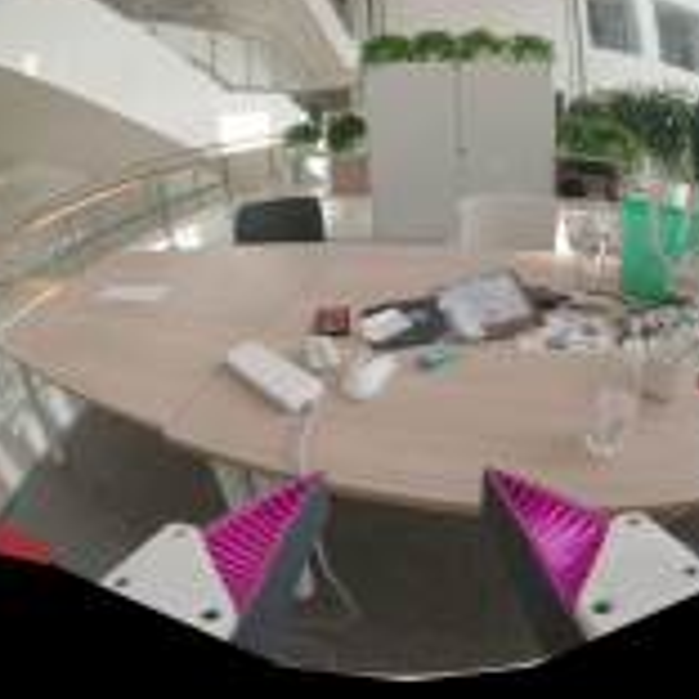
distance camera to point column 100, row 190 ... 259.6 centimetres
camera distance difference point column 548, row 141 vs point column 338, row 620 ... 148.4 centimetres
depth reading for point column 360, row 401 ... 65.0 centimetres
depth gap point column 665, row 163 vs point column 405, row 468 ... 232.8 centimetres
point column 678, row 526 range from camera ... 93.9 centimetres
